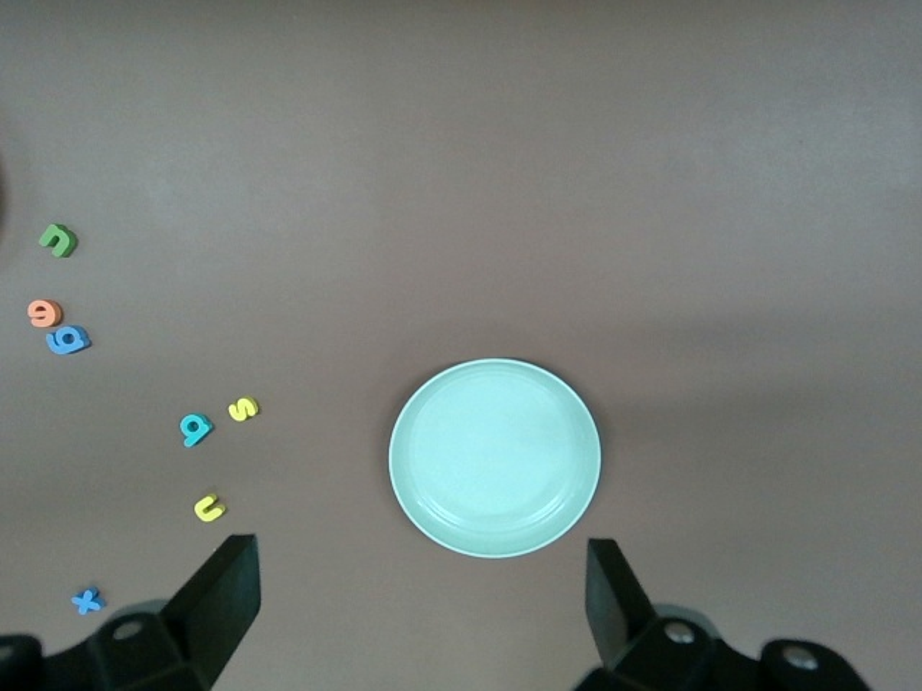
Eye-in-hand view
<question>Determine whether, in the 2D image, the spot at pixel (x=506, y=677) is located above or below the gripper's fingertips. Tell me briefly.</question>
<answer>In the 2D image, the spot at pixel (x=506, y=677) is below the gripper's fingertips.</answer>
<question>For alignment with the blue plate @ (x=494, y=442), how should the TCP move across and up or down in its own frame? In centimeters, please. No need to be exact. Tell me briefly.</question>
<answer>Move 4 centimeters to the right and 7 centimeters down.</answer>
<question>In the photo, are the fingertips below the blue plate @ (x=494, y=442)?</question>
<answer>Yes.</answer>
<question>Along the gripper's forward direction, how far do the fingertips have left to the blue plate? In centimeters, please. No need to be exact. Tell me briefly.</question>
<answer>37 centimeters more.</answer>
